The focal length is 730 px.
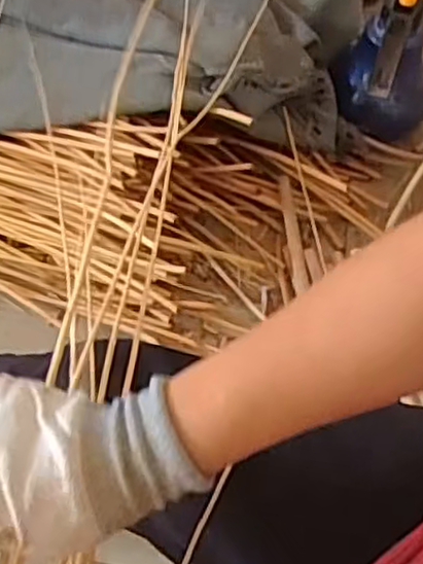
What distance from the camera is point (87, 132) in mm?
800

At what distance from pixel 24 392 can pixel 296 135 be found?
23.16 inches

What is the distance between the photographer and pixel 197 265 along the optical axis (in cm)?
88.7

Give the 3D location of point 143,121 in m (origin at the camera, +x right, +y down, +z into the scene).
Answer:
(-0.075, -0.178, 0.798)

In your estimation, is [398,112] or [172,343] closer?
[172,343]

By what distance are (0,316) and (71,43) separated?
1.108 ft

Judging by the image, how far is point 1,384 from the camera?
0.398m

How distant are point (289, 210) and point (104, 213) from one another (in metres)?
0.232

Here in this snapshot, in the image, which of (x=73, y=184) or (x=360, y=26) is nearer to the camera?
(x=73, y=184)

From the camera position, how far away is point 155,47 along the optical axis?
82.5cm

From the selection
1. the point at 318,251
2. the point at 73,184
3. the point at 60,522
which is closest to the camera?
the point at 60,522

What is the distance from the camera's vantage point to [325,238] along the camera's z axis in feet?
2.992

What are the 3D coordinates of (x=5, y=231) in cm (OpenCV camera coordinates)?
(-24.9, -6.1, 86.9)

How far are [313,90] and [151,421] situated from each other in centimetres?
61.5

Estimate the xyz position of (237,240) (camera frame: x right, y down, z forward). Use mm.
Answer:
(31, -52, 900)

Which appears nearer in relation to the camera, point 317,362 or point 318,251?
point 317,362

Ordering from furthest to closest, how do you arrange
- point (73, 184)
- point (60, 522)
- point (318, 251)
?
point (318, 251)
point (73, 184)
point (60, 522)

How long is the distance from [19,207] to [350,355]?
58.5cm

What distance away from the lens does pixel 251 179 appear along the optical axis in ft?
2.970

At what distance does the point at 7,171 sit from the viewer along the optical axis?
33.19 inches

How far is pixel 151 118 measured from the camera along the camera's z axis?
799 millimetres

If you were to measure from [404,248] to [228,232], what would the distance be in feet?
1.748

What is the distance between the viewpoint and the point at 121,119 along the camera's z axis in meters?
0.794
